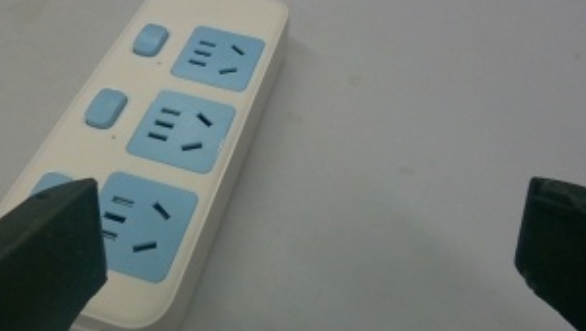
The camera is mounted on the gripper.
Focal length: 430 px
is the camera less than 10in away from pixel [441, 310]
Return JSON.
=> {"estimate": true}
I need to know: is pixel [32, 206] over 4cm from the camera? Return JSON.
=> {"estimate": true}
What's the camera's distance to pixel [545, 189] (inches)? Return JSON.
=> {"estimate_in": 3.3}
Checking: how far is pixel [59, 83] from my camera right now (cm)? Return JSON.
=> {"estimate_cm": 20.8}
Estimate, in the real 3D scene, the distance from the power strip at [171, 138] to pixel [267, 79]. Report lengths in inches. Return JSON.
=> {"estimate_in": 2.2}
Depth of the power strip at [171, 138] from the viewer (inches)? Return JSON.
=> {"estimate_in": 6.4}
